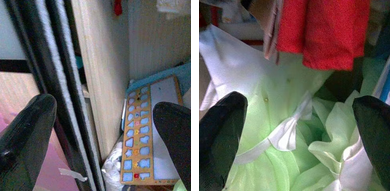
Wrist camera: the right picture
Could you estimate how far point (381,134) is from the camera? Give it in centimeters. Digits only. 7.4
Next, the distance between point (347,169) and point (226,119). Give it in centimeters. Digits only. 18.2
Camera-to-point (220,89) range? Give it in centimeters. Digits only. 23.4
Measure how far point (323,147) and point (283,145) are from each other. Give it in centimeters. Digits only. 10.5
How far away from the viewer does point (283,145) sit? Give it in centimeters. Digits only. 30.8
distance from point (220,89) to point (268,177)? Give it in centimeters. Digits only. 17.5
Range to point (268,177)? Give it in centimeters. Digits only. 28.7
